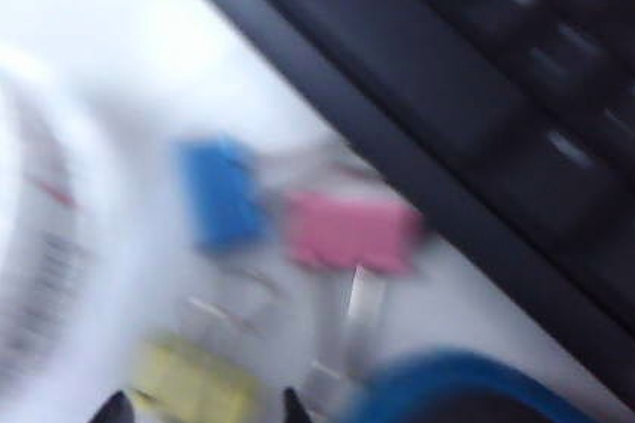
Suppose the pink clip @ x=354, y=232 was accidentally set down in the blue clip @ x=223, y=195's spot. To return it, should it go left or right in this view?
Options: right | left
right

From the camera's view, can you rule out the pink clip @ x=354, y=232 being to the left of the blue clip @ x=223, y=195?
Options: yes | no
yes

